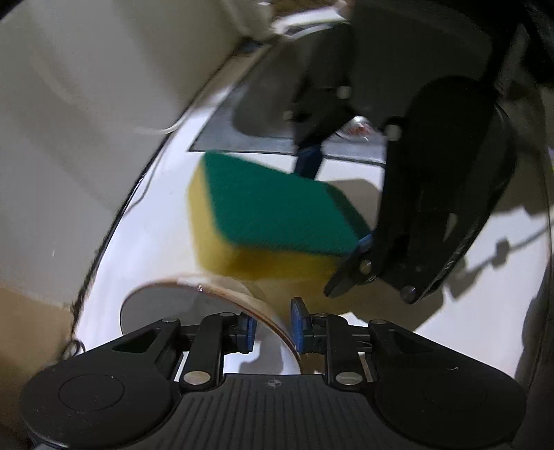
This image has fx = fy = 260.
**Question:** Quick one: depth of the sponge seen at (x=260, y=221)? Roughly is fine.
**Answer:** About 118 millimetres

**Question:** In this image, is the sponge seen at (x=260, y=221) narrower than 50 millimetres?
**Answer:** No

